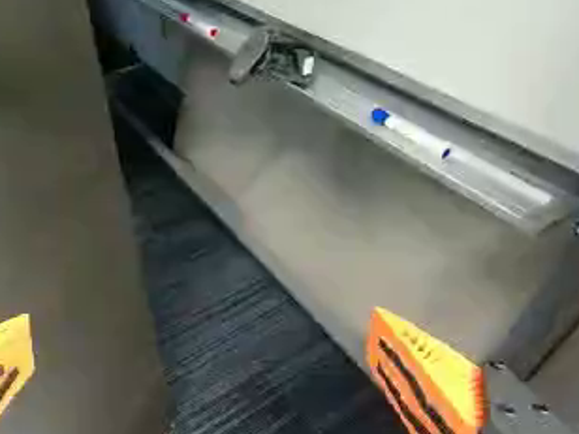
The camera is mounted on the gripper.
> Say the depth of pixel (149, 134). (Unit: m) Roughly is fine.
About 1.67 m from the camera.
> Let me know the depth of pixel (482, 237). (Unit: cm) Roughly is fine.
Close to 82 cm.
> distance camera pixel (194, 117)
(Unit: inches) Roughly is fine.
59 in.
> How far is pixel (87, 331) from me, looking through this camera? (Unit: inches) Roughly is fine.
It's 21 in away.
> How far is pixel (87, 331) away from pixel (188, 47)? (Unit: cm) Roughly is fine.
Approximately 110 cm.
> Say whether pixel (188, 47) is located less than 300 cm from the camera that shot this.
Yes
